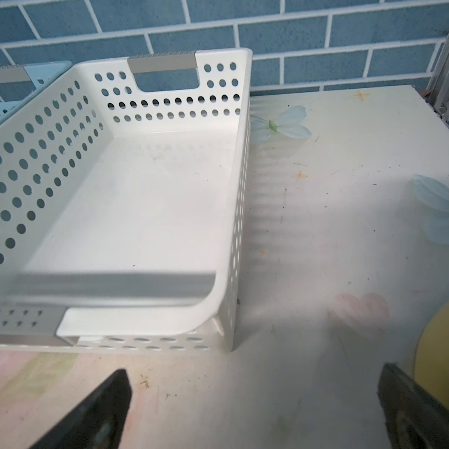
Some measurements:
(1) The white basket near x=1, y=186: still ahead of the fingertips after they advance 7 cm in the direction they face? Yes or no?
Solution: yes
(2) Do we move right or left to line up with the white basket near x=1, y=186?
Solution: left
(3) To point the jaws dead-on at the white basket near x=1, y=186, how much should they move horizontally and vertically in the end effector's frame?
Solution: left: 20.8 cm; up: 2.6 cm
